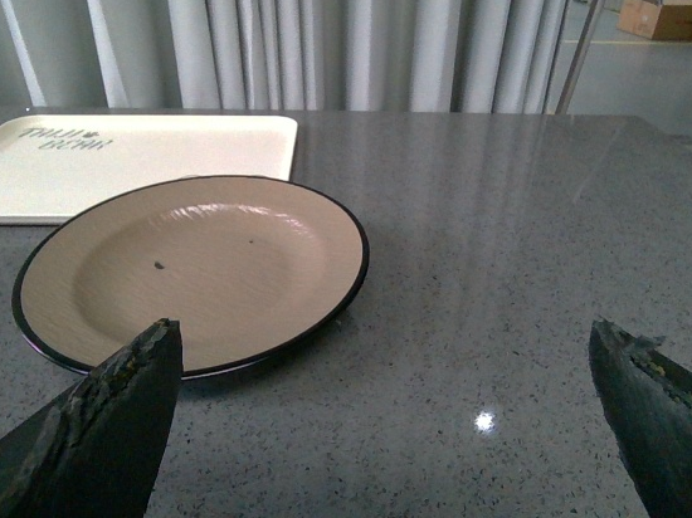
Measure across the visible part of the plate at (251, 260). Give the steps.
Physical span ~ 21.3 cm
Edges: (13, 310), (368, 245)
Span in pixels = sqrt((368 - 13)**2 + (310 - 245)**2) = 361 px
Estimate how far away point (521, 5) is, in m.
0.671
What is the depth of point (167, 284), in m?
0.351
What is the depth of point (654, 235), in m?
0.444
